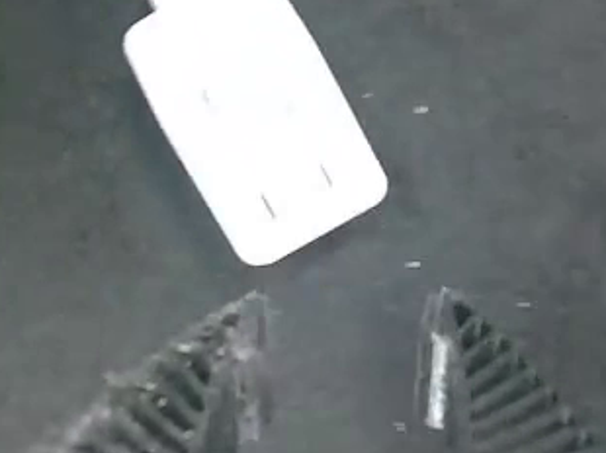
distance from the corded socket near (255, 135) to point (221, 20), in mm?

22

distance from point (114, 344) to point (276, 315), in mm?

34

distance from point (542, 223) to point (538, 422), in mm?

90

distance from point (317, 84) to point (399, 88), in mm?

19

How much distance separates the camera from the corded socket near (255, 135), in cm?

16.9

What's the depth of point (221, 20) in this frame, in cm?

16.4

